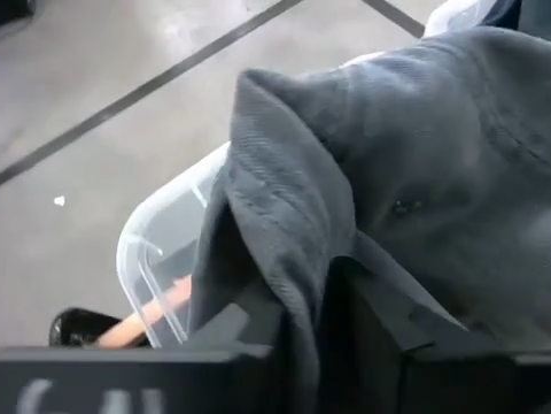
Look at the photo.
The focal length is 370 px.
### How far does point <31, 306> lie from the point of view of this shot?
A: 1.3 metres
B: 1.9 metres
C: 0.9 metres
A: 1.3 metres

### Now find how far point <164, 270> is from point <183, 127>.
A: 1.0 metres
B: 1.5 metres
B: 1.5 metres

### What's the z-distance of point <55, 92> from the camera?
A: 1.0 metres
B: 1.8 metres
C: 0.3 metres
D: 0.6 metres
B: 1.8 metres

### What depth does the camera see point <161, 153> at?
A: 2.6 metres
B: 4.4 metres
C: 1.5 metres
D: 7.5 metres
C: 1.5 metres

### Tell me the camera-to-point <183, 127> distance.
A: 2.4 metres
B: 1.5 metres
B: 1.5 metres

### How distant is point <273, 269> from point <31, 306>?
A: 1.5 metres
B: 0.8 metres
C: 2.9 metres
A: 1.5 metres

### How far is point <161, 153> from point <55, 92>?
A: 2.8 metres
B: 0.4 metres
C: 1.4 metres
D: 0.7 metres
D: 0.7 metres

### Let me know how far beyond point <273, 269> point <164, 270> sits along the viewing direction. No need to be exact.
0.1 metres

